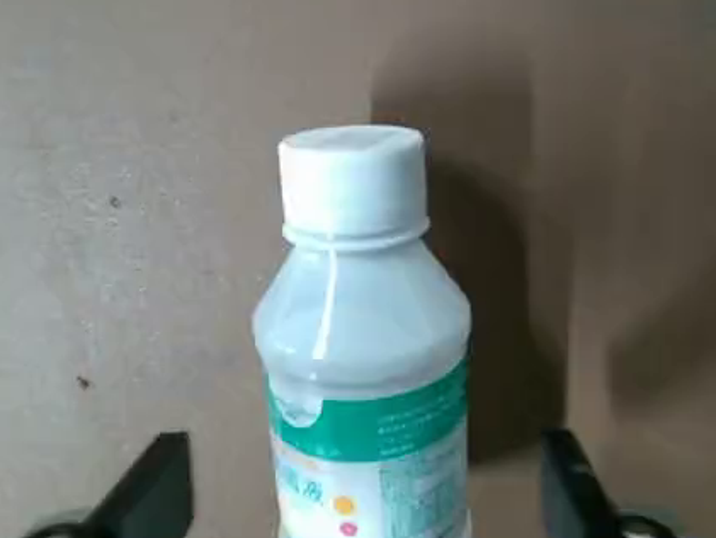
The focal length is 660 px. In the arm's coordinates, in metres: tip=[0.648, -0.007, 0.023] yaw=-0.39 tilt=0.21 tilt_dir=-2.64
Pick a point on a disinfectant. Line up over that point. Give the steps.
Disinfectant: at (364, 380)
Spot straight below the gripper: (370, 443)
Error right in the picture ≈ 0.004 m
Error up in the picture ≈ 0.032 m
Picture right, in the arm's axes = (cos(yaw), sin(yaw)) = (cos(-0.39), sin(-0.39)) = (0.925, -0.380)
Picture up, in the arm's axes = (-sin(yaw), cos(yaw)) = (0.380, 0.925)
Move = error right × picture right + error up × picture up = 0.004 × (0.925, -0.380) + 0.032 × (0.380, 0.925) = (0.016, 0.028) m
Goal = tip + move = (0.648, -0.007) + (0.016, 0.028) = (0.664, 0.021) m
Distance to move = √(0.016² + 0.028²) = 0.032 m
Already lined up (within 0.02 m)? 0.032 ≥ 0.02, so no
